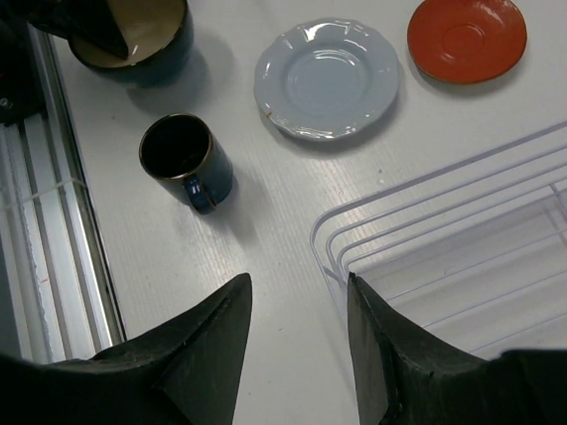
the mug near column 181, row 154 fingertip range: 262 millimeters.
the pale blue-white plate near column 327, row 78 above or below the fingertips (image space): Above.
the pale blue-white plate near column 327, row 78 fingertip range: 320 millimeters.
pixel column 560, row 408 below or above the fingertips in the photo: Below.
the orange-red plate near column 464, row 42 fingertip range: 371 millimeters.
